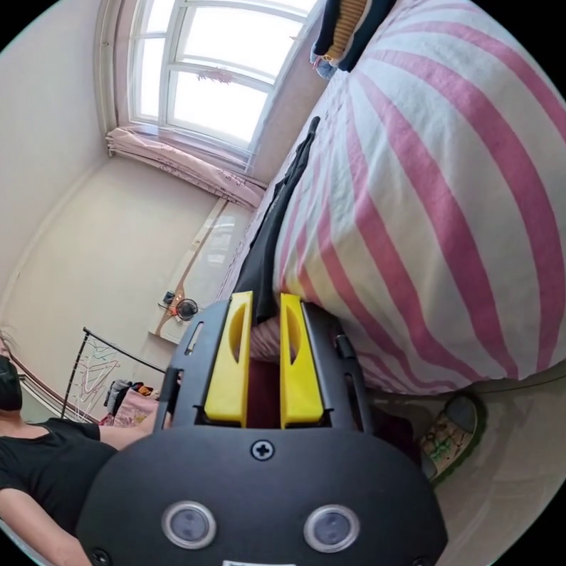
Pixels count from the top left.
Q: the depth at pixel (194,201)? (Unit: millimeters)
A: 2590 millimeters
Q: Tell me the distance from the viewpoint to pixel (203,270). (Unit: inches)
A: 89.1 inches
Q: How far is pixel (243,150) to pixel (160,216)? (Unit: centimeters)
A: 145.7 centimeters
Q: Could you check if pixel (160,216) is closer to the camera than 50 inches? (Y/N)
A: N
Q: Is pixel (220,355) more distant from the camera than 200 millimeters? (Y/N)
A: N
